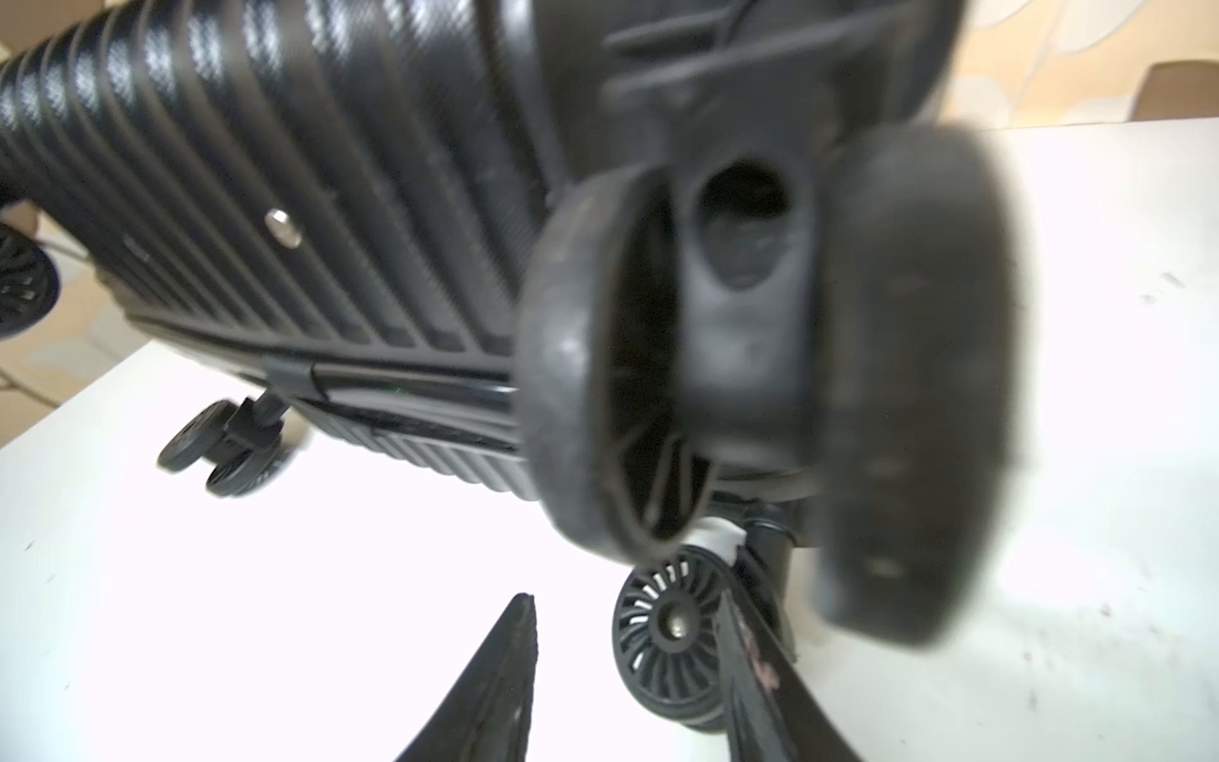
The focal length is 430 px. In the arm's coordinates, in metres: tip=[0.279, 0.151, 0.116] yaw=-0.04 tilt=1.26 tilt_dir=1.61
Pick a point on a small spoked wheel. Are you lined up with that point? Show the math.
Small spoked wheel: at (669, 633)
Going straight down, the gripper lands at: (634, 624)
Offset right in the image ≈ -0.001 m
Offset up in the image ≈ 0.020 m (as if seen from straight overhead; perspective puts the point's pixel below the landing spot)
Image right, in the arm's axes = (cos(yaw), sin(yaw)) = (cos(-0.04), sin(-0.04)) = (0.999, -0.040)
Image up, in the arm's axes = (-sin(yaw), cos(yaw)) = (0.040, 0.999)
Move = offset right * image right + offset up * image up = -0.001 * (0.999, -0.040) + 0.020 * (0.040, 0.999) = (0.000, 0.020) m
Target = tip + move = (0.279, 0.151) + (0.000, 0.020) = (0.279, 0.171) m
Distance to move = sqrt(0.000^2 + 0.020^2) = 0.02000 m
Lined up (within 0.02 m)? 0.02000 >= 0.02, so no
